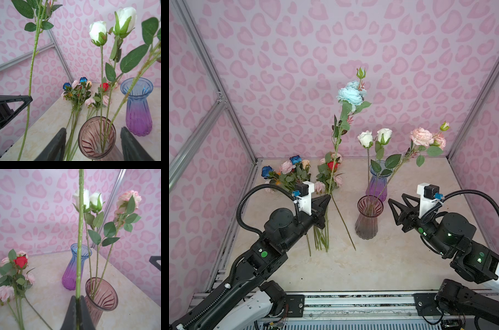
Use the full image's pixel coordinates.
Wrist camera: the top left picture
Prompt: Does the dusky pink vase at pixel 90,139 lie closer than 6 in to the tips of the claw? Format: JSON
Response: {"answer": false}

